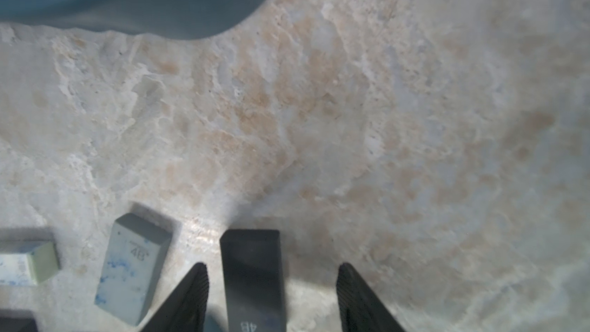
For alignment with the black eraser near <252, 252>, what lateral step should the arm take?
For the black eraser near <252, 252>: 1.0 cm to the left.

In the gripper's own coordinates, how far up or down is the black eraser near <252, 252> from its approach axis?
A correction of 0.7 cm up.

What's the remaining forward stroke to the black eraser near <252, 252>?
0.5 cm.

